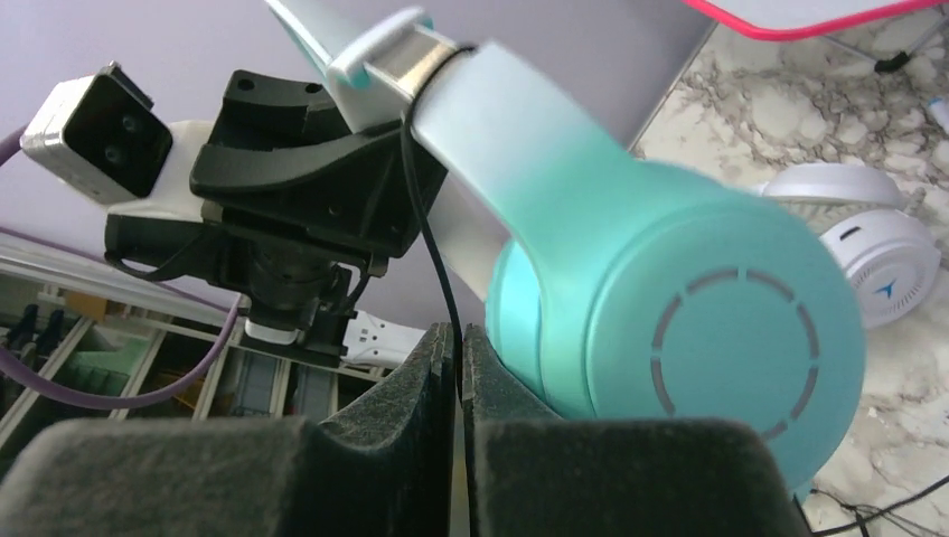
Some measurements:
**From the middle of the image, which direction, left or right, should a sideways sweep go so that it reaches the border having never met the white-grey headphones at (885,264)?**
left

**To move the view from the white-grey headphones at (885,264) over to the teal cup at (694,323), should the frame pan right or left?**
left

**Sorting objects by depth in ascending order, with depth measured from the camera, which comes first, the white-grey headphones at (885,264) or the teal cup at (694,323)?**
the teal cup

